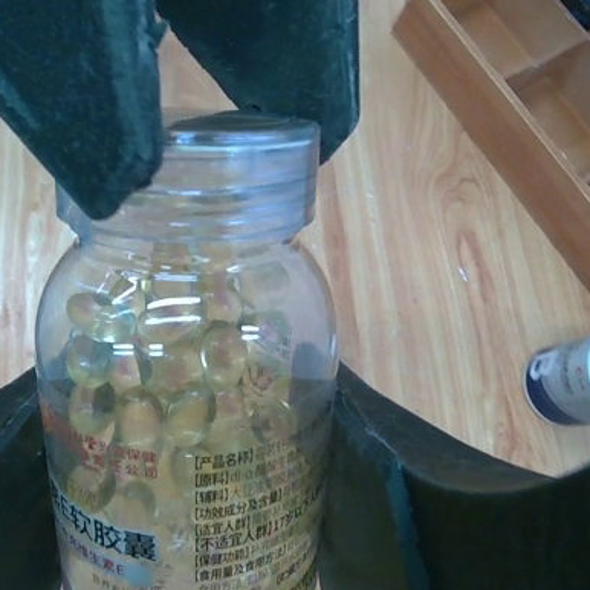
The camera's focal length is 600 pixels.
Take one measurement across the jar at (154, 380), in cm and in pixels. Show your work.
Physical size ≈ 4.8 cm
Endpoints: (39, 382), (334, 377)
Apparent size = √((334 - 39)² + (382 - 377)²) = 295 px
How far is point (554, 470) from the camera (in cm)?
36.6
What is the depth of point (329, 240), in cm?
39.1
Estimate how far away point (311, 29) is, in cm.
8.7
